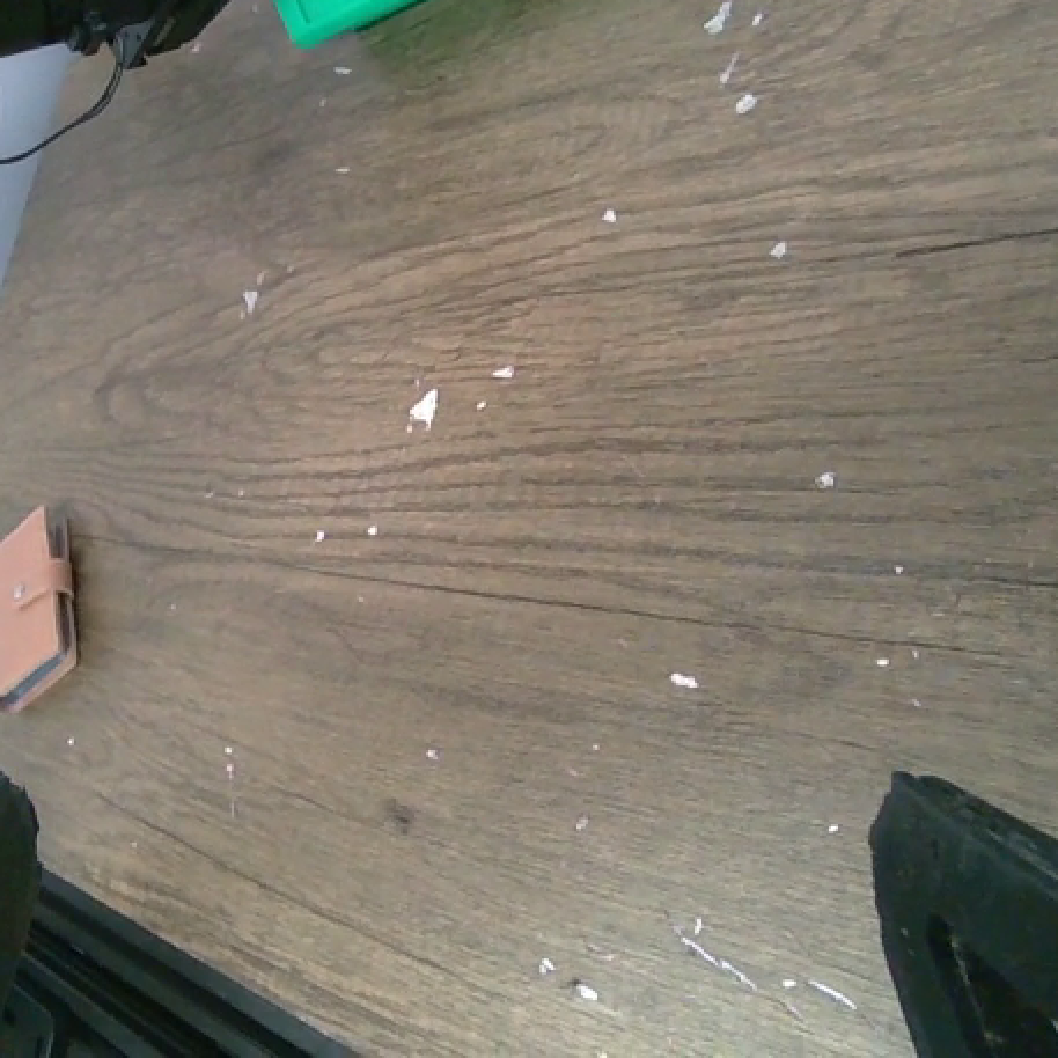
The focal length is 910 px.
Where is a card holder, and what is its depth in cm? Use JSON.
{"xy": [31, 572], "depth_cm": 54.7}
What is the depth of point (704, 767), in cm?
28.4
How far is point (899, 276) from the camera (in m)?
0.28
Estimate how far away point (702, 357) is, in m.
0.32
